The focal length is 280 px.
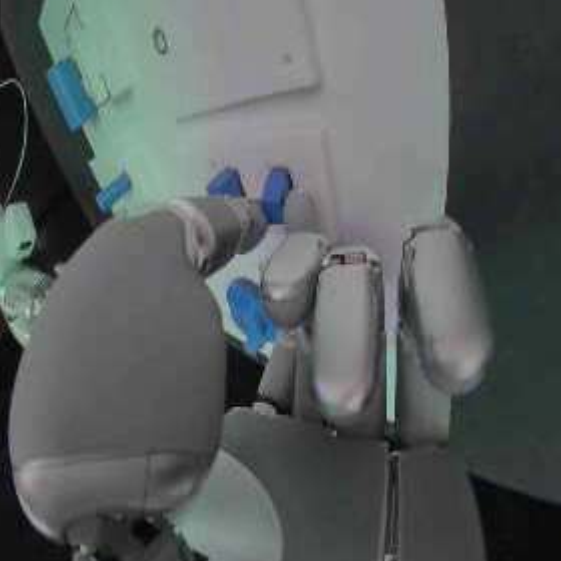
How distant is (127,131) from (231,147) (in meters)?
0.14

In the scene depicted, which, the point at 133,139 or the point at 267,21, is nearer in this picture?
the point at 267,21

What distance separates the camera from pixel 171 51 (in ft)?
0.40

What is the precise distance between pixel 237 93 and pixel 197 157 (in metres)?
0.06

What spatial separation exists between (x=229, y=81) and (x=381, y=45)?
0.237 feet

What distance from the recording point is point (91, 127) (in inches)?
9.70

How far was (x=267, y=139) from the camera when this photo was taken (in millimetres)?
128

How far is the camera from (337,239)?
14.5cm

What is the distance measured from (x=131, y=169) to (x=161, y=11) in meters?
0.16

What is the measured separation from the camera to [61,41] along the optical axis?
17.7 cm

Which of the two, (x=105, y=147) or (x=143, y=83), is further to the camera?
(x=105, y=147)

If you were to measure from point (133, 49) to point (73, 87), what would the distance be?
0.383 ft

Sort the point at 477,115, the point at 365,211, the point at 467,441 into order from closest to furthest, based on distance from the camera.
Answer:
1. the point at 477,115
2. the point at 365,211
3. the point at 467,441

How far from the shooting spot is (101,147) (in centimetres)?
25.6

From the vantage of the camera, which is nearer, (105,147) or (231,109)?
(231,109)

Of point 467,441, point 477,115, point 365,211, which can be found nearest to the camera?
point 477,115

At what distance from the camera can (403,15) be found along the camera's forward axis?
7.1 cm

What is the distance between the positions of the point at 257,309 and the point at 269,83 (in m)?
0.15

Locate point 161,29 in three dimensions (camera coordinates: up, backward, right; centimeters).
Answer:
(11.2, -11.4, -6.3)

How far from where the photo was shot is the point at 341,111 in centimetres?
10.5

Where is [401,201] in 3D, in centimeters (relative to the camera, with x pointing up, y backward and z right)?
(2.7, -11.4, 5.5)

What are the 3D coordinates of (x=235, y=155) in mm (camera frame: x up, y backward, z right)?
(57, -147, -25)

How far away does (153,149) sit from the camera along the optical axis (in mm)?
198
